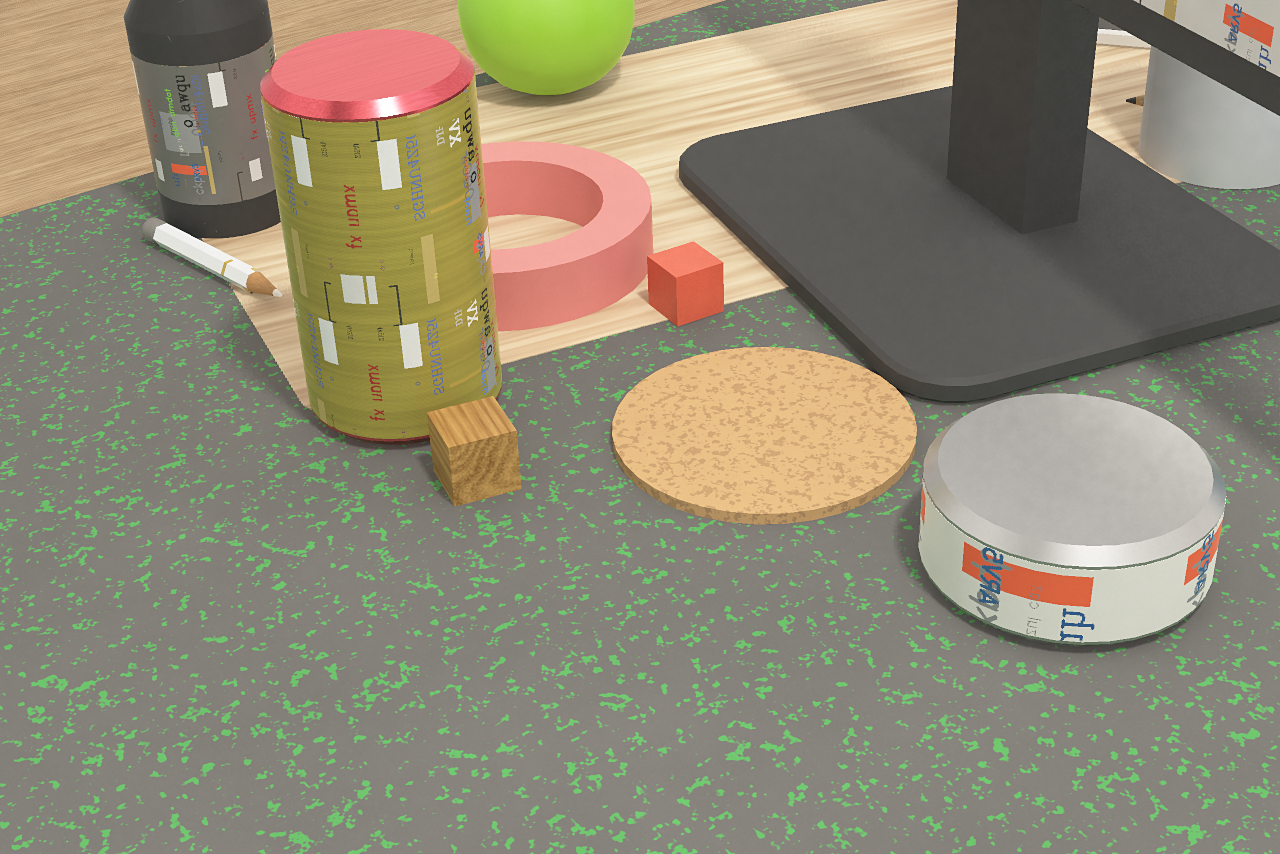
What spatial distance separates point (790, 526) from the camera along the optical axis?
56.5cm

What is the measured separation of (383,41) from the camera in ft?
1.910

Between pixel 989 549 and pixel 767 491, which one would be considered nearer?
pixel 989 549

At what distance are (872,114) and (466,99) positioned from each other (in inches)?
11.08

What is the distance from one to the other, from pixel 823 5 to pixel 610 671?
520 millimetres

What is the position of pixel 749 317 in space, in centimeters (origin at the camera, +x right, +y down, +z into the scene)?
(4.0, -4.0, 67.3)

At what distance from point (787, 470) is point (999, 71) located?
7.79 inches

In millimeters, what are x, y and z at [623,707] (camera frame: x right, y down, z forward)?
(-4, 76, 499)

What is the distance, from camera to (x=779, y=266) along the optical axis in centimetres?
69.0

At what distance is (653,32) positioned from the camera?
0.913m

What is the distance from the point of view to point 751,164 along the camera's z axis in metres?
0.758

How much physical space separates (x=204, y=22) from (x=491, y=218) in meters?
0.135

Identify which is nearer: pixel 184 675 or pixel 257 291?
pixel 184 675

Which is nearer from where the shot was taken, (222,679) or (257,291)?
(222,679)

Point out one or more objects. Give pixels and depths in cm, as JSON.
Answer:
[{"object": "coaster", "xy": [764, 435], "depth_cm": 60.0}, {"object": "cube", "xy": [474, 450], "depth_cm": 57.2}]

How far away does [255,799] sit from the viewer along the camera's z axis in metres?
0.474

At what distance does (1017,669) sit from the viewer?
0.506 metres

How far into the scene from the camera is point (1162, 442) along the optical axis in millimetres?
534
